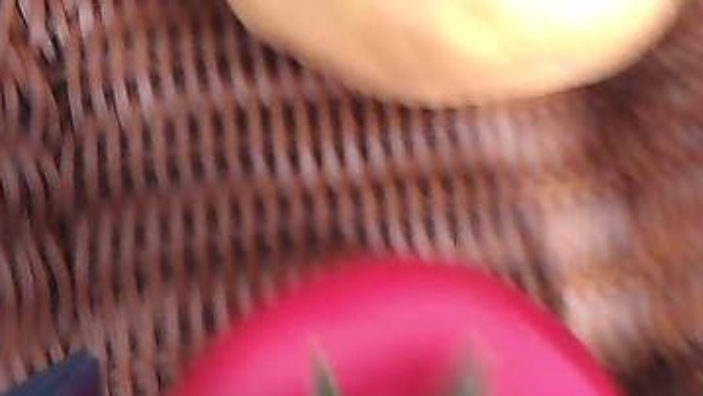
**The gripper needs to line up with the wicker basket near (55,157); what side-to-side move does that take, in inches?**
3.5 inches left

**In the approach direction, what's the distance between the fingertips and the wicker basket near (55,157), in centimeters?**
~8.9 centimeters

